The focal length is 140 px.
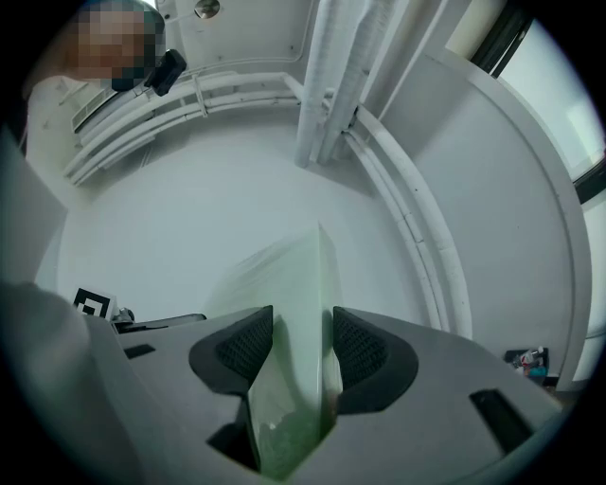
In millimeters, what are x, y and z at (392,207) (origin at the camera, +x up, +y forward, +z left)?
(181, 720, -495)

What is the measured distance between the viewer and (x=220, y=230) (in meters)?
0.828

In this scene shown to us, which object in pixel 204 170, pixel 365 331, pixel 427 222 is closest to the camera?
pixel 365 331

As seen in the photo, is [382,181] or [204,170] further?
[204,170]

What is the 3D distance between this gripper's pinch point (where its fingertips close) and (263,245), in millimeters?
779

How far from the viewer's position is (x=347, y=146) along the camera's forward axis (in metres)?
1.061

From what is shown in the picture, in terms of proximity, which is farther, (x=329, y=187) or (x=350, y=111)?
(x=329, y=187)

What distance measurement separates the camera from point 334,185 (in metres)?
1.077

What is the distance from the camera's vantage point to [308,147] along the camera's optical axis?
36.21 inches

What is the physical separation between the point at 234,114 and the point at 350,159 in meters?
1.402

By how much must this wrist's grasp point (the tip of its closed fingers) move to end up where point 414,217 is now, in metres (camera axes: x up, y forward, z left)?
(0.172, 0.529, -0.582)

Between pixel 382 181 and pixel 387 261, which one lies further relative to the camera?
pixel 387 261

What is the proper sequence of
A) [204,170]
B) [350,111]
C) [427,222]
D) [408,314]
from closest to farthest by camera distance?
[427,222] → [350,111] → [408,314] → [204,170]

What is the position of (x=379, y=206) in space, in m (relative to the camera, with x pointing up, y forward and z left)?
(0.281, 1.081, -0.616)

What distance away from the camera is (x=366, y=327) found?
63 millimetres

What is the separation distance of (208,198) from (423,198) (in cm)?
127.1

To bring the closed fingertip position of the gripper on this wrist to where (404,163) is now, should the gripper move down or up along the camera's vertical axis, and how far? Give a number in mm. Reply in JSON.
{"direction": "up", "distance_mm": 428}

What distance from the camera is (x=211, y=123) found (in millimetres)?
1134

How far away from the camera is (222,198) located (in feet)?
2.941

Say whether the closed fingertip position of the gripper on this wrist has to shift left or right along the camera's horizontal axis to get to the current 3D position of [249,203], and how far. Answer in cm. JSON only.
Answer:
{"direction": "left", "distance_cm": 36.2}

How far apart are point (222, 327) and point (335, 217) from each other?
0.985 m

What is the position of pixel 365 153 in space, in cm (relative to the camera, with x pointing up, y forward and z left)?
(54.1, 77.8, -38.7)

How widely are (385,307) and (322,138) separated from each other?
1.281m

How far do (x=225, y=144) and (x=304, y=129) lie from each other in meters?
0.775

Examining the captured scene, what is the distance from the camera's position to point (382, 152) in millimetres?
742

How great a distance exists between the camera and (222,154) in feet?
3.331

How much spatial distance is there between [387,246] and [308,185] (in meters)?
0.757
